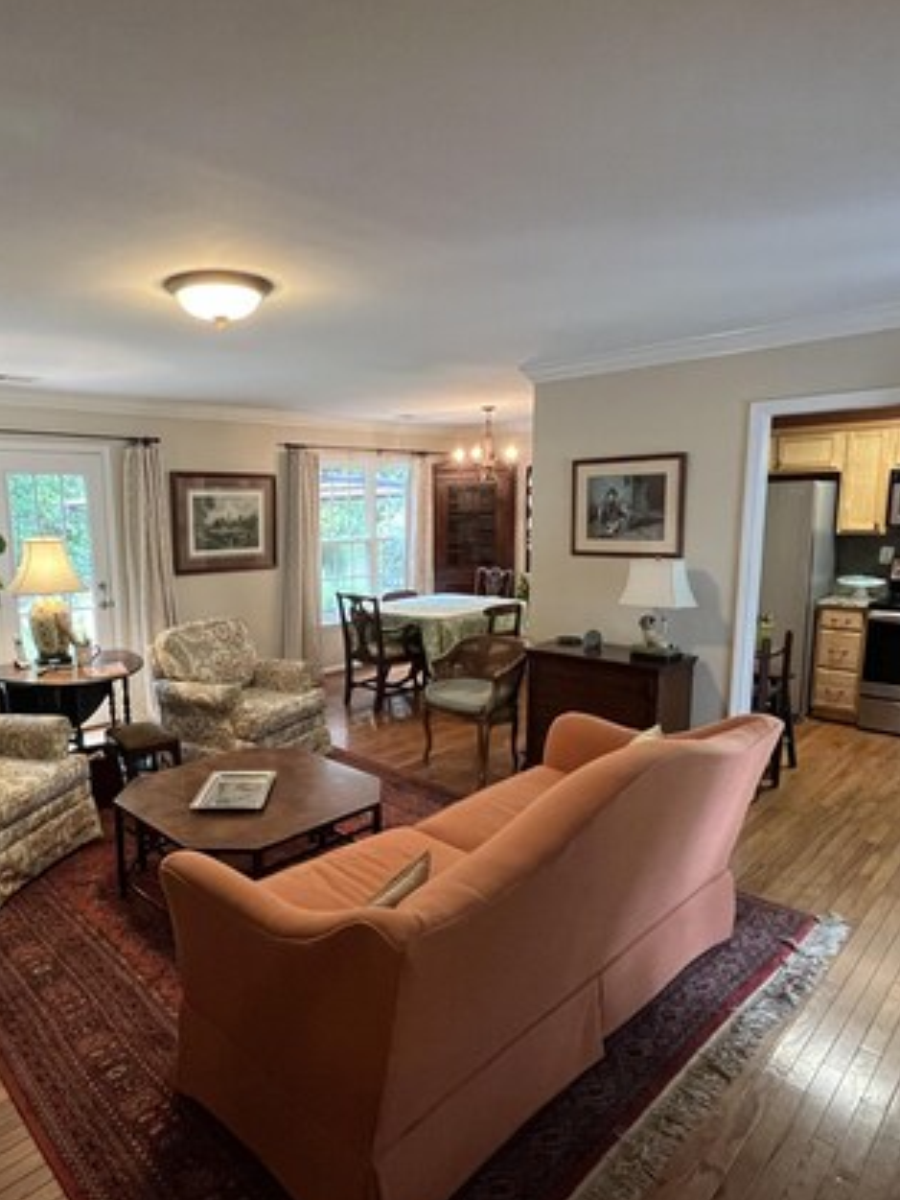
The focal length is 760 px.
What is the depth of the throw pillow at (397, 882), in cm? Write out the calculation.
Edges: (372, 906), (430, 852)
Real span ≈ 19.0 cm
Span in pixels = √((430 − 372)² + (906 − 852)²) = 79 px
Distance = focal length × real span / span in pixels = 760 × 19.0 / 79 = 182.8 cm
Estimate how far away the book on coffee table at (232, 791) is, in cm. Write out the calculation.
Edges: (196, 792), (272, 791)
Real span ≈ 29.9 cm
Span in pixels = √((272 − 196)² + (792 − 791)²) = 76 px
Distance = focal length × real span / span in pixels = 760 × 29.9 / 76 = 299.0 cm
